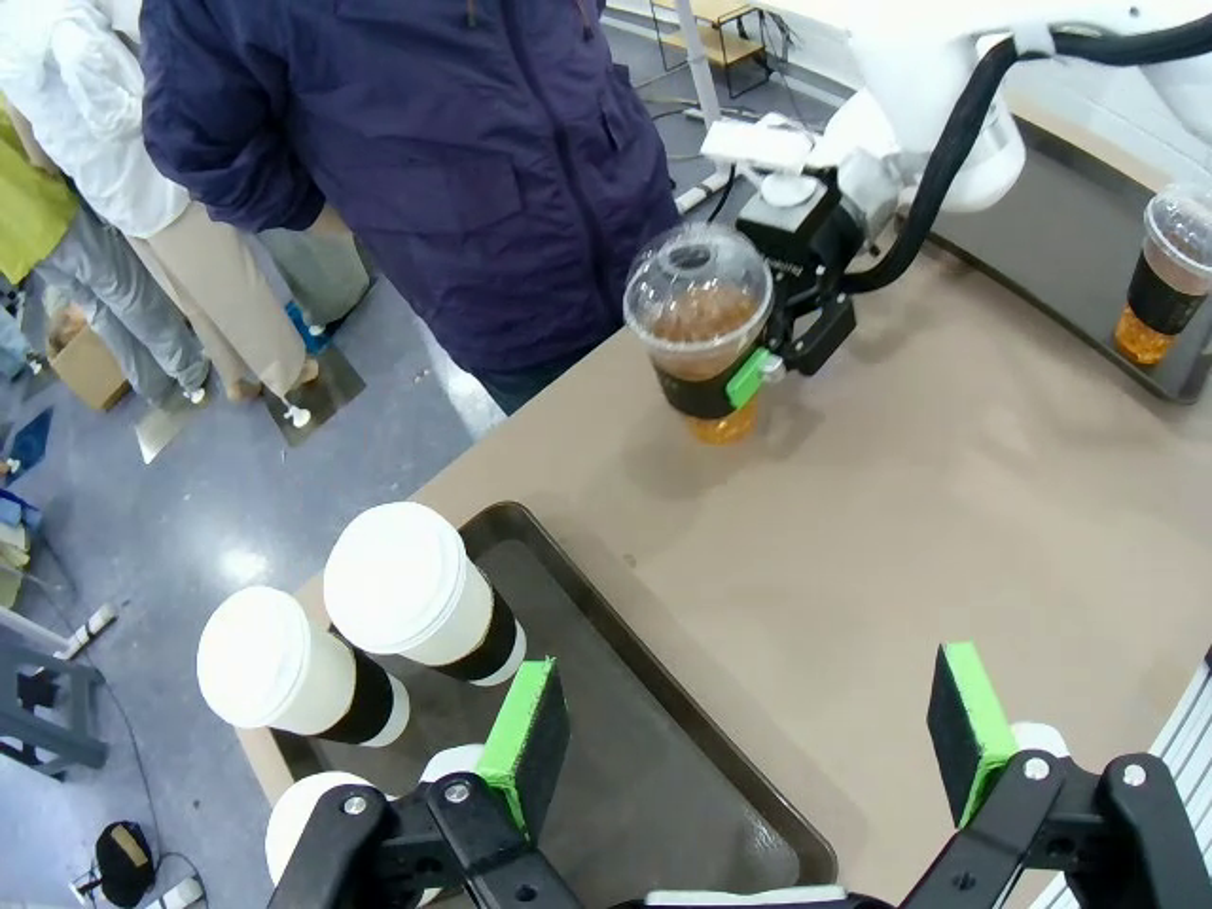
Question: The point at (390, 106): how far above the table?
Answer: roughly 0.252 m

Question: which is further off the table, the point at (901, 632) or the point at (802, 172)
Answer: the point at (802, 172)

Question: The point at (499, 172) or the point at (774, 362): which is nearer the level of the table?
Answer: the point at (774, 362)

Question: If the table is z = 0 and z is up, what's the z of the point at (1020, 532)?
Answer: roughly 0.000 m

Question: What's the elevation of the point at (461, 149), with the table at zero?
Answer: roughly 0.188 m

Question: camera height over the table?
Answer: roughly 0.493 m

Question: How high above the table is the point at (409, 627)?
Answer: roughly 0.168 m

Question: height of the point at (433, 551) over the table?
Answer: roughly 0.173 m

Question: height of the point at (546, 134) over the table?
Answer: roughly 0.164 m

